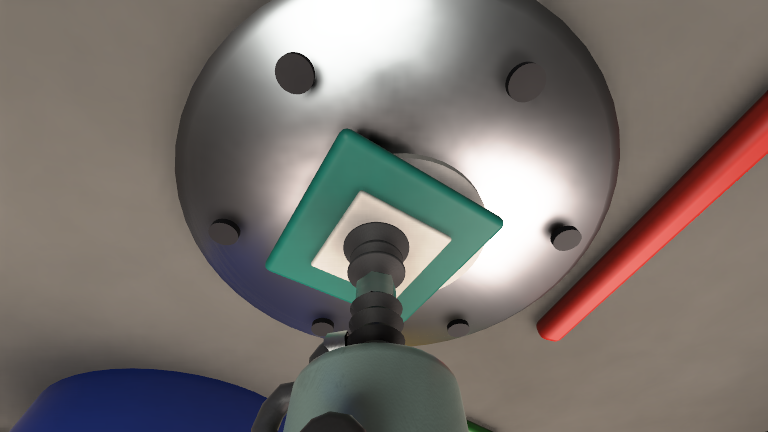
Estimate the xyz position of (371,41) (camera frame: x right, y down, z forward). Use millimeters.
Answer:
(-4, -55, 103)

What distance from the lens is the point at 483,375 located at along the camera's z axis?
0.791 feet

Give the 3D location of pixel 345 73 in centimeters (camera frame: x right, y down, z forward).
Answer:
(-1.3, -4.7, 10.8)

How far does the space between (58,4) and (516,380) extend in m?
0.316

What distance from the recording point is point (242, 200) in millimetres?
135

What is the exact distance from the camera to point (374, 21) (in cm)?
10.0

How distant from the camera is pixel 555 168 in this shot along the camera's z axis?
0.425ft

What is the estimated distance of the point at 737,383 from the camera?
0.838 ft

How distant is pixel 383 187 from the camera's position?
111mm

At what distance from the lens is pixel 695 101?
0.421 feet

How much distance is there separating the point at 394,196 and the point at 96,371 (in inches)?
10.24

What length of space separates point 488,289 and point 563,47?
112 millimetres

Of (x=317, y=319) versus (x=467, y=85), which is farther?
(x=317, y=319)

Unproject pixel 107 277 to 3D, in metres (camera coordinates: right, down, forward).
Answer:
(-0.150, 0.033, 0.176)

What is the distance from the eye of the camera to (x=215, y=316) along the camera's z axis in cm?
19.6

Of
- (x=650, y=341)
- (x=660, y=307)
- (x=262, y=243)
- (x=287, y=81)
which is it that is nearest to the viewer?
(x=287, y=81)

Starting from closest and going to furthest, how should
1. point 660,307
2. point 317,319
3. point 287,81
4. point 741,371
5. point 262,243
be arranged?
point 287,81
point 262,243
point 317,319
point 660,307
point 741,371

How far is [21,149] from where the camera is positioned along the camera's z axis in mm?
134

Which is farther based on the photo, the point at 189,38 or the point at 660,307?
the point at 660,307

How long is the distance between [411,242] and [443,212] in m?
0.016

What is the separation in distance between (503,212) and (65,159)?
18.7 cm

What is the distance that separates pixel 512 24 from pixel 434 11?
2.5 centimetres

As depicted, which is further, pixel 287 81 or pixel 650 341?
pixel 650 341
